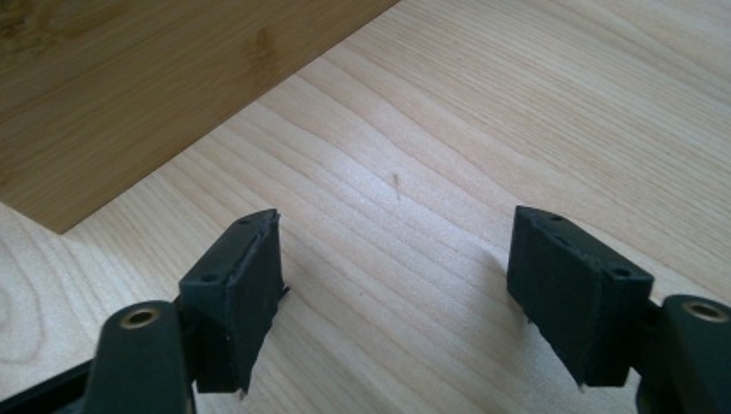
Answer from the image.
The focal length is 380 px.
<question>If you measured straight from point <574, 390> to point <361, 163> with a ruler, what would you get?</question>
<answer>87 mm</answer>
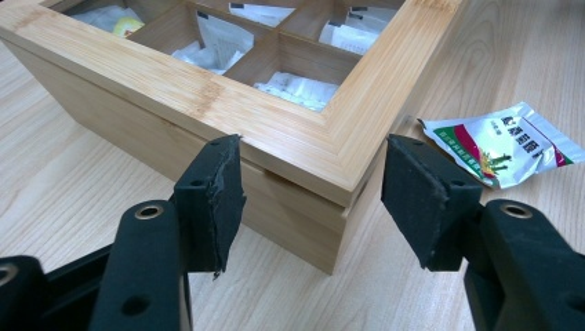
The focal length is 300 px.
<question>If you measured straight from point <181, 24> to point <497, 43> with a ruler, what would you get?</question>
<answer>275 mm</answer>
